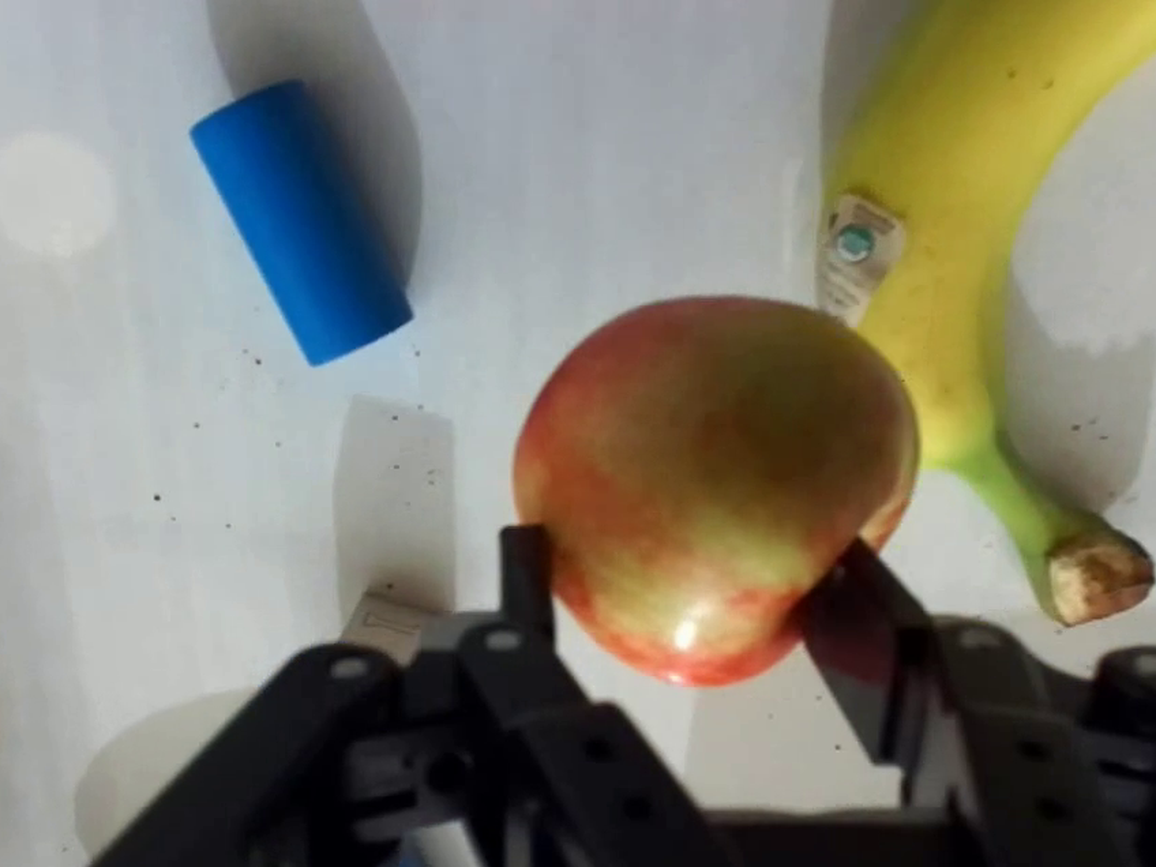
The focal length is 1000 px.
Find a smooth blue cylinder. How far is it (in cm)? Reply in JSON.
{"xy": [265, 145], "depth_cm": 22.7}
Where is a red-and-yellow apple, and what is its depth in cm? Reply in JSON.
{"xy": [720, 431], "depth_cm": 14.4}
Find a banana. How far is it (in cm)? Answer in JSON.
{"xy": [1005, 66], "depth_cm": 19.4}
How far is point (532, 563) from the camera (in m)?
0.151
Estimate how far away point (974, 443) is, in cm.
22.9
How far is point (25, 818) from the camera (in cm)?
34.3
